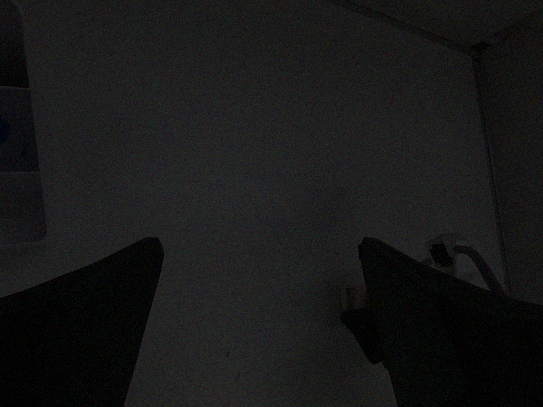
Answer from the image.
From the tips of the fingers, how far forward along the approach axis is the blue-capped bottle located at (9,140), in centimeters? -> 9.6
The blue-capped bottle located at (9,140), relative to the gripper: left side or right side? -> left
